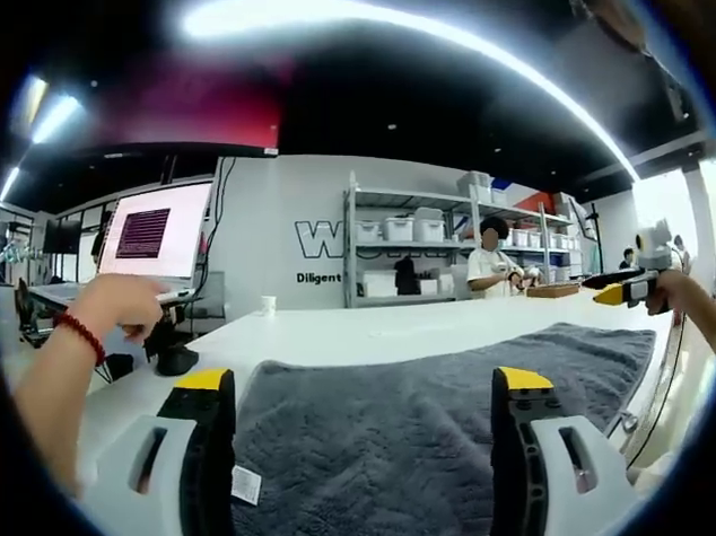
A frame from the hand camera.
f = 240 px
(1) Give the depth of the spot at pixel <332, 291> relative to the camera. Answer in feet.
Solution: About 9.5 ft
(2) How far does the grey towel located at <447, 403> sit from the spot at pixel <512, 247>? Answer in feet.
Solution: About 11.0 ft
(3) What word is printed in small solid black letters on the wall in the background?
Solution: The word "Diligent" is printed there.
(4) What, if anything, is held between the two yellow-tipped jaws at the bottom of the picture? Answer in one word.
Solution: Nothing
(5) Please estimate how far the spot at pixel <367, 210> lies from the spot at pixel <332, 291>. Answer in feet.
Solution: About 3.6 ft
(6) Estimate how far from the lens the grey towel located at <447, 403> is. Answer in feet.
Solution: About 0.7 ft
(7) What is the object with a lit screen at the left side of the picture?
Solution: It is an open laptop.
